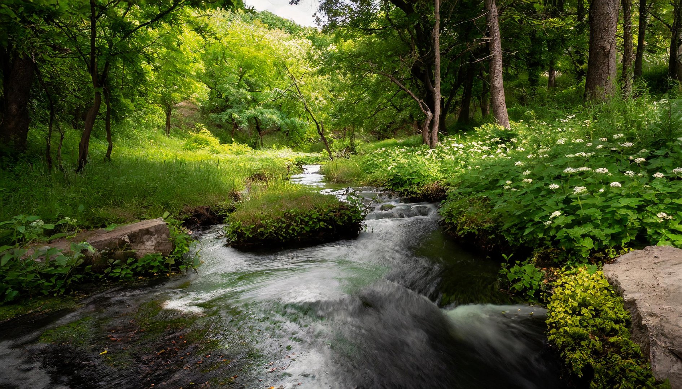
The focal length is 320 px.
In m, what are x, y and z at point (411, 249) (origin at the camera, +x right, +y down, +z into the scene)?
(1.18, 0.93, 5.35)

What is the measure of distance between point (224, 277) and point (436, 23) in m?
11.1

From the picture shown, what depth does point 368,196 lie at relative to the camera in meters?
9.13

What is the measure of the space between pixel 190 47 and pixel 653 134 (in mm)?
18330

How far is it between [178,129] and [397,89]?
20.1 metres

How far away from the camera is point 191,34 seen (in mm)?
20266

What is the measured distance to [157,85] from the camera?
36.2 feet

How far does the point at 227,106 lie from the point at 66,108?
78.8 ft

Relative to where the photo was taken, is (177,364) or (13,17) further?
(13,17)

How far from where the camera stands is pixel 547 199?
403 centimetres

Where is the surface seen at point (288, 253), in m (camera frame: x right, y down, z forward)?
(-0.87, 0.98, 5.24)

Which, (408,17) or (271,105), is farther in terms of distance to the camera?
(271,105)

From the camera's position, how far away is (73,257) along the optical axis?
3541 millimetres

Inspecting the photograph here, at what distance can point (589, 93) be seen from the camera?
9148 mm

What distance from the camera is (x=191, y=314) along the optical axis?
3.10 meters

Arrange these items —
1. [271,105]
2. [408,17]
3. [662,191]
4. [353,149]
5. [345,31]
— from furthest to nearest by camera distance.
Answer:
[271,105], [353,149], [345,31], [408,17], [662,191]

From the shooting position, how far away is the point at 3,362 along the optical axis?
222 centimetres

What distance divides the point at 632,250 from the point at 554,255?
2.36 feet

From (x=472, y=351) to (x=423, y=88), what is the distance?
15.0 m

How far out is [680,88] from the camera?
10703 mm

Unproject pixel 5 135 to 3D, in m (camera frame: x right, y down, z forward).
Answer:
(-7.61, -1.33, 7.21)

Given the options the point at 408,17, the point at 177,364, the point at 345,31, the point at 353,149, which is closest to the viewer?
the point at 177,364

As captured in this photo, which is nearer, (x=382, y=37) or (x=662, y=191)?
(x=662, y=191)
